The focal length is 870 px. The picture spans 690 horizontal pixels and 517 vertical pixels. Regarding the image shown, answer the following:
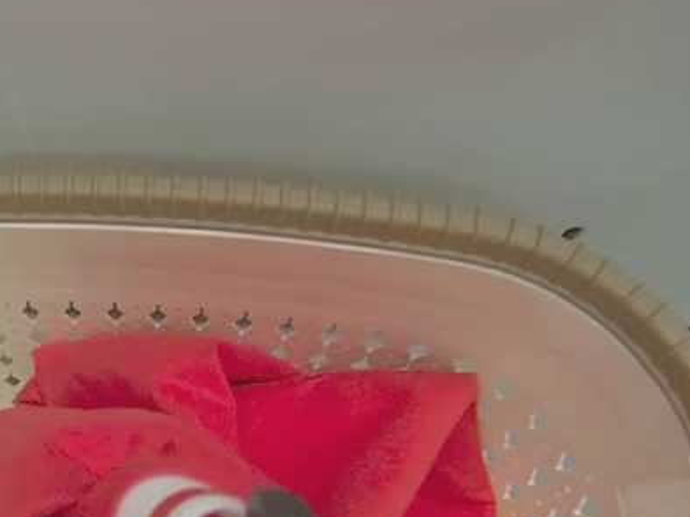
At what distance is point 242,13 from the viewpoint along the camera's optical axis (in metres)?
0.191

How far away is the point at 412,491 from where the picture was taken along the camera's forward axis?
0.765ft

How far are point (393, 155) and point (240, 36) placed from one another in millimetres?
67

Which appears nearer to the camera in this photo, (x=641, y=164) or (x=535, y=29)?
(x=535, y=29)

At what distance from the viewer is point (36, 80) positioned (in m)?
0.204

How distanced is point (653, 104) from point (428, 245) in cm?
6.5

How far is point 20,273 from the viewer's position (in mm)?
223

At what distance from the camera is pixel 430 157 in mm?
255

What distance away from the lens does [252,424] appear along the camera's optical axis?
0.232 metres

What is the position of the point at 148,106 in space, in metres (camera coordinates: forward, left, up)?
(0.219, 0.049, 0.038)

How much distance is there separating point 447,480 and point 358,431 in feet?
0.119

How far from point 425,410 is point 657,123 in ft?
0.299

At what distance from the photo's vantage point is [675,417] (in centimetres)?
20.5

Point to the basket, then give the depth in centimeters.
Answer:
(113, 189), 20.2 centimeters

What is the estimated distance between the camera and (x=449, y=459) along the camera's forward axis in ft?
0.829

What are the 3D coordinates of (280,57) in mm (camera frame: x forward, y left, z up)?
(207, 15, 45)

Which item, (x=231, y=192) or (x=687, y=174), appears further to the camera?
(x=687, y=174)
